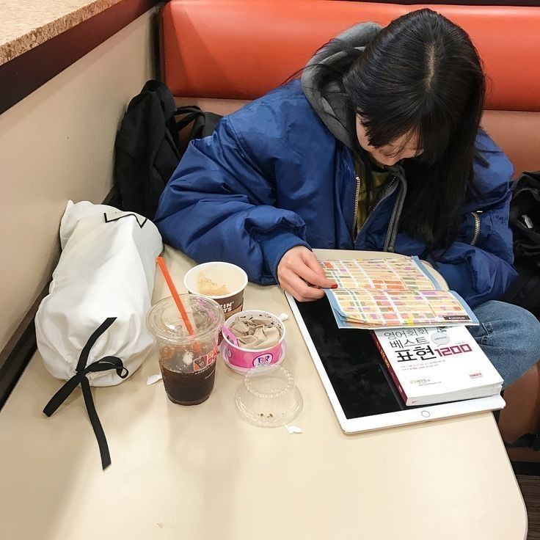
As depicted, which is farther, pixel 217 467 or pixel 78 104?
pixel 78 104

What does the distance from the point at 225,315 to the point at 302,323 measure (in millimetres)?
139

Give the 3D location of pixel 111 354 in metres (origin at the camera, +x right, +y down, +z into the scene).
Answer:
(-0.23, 0.12, 0.75)

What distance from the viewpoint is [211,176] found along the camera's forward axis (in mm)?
1089

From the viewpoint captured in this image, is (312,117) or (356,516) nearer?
(356,516)

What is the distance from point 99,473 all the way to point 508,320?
0.87 metres

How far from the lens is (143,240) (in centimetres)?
96

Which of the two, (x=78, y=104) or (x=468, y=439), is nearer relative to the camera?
(x=468, y=439)

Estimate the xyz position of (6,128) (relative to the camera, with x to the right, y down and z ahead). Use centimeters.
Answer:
(-39, -21, 77)

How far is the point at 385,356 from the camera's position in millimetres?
828

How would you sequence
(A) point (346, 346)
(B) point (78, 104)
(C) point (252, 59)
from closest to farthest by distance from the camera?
(A) point (346, 346) → (B) point (78, 104) → (C) point (252, 59)

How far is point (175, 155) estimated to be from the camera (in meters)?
1.41

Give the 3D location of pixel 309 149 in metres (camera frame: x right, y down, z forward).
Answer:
(0.09, -0.27, 1.14)

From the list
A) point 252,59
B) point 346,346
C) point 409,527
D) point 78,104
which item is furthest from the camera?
point 252,59

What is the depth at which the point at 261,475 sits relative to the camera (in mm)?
656

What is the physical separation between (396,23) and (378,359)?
2.03ft

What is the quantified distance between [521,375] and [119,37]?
48.6 inches

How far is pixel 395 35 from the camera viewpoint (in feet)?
3.08

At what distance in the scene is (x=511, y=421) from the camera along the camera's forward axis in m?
1.30

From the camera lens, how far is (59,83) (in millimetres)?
941

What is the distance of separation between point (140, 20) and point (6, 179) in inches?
36.0

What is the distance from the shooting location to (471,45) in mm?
968

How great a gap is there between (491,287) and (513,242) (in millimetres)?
358
